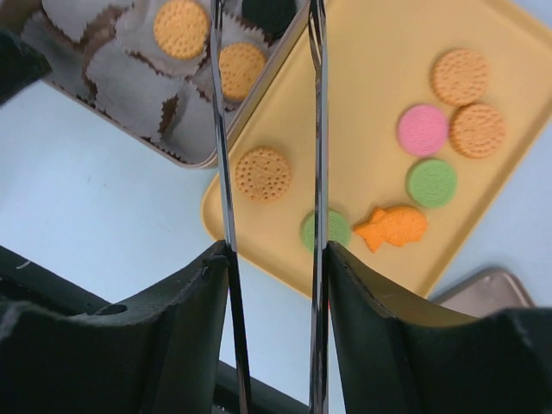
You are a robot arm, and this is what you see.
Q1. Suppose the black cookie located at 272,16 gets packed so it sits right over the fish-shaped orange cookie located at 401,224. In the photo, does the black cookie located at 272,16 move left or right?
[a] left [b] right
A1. b

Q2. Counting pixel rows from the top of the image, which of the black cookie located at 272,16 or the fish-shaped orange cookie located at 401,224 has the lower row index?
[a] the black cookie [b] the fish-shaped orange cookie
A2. a

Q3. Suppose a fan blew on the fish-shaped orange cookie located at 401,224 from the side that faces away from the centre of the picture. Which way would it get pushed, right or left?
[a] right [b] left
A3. b

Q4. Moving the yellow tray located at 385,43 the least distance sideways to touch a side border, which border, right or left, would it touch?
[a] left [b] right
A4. b

